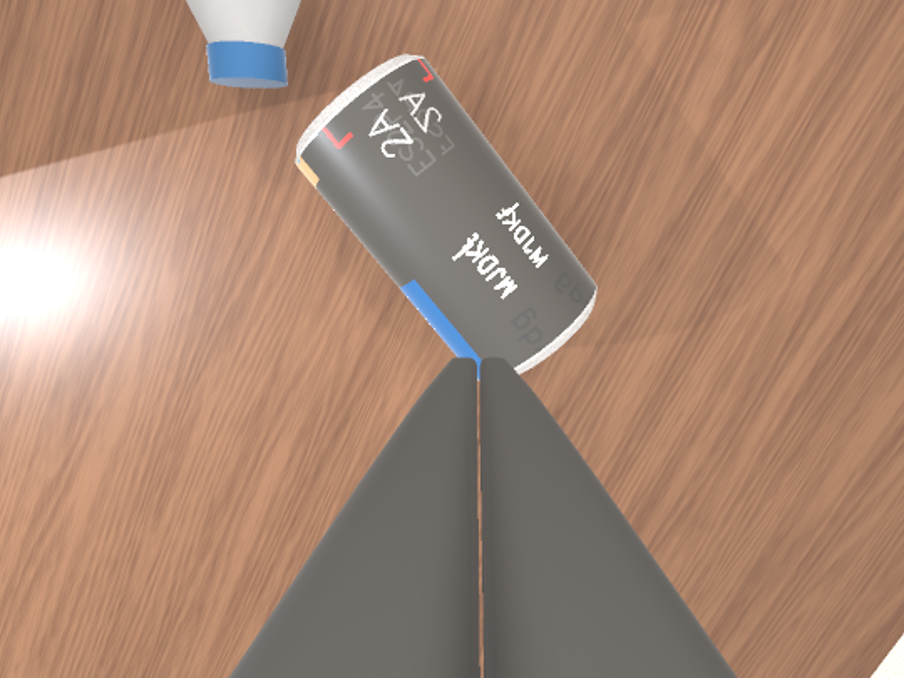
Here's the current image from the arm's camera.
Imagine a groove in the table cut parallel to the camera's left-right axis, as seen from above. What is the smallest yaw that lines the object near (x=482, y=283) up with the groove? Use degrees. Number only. 51
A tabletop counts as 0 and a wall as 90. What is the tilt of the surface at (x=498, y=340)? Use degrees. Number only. 19
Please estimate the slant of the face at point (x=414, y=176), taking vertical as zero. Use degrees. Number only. 84
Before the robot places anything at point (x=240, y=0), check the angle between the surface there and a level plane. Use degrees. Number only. 29
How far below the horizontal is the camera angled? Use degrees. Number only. 74
